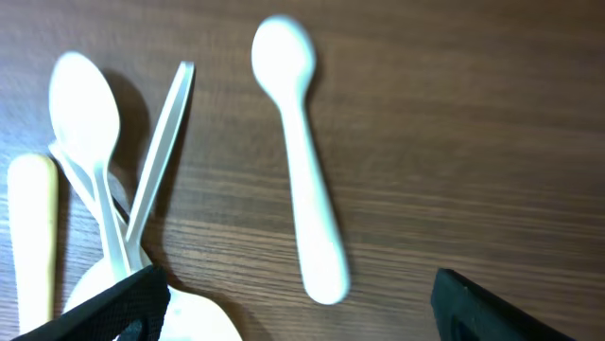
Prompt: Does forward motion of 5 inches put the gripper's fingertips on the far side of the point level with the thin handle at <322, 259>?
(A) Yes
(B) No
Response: A

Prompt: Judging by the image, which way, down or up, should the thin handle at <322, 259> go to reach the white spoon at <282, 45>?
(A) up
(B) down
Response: A

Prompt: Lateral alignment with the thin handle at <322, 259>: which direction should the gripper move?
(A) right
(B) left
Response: A

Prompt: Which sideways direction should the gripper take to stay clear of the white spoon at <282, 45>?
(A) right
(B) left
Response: A

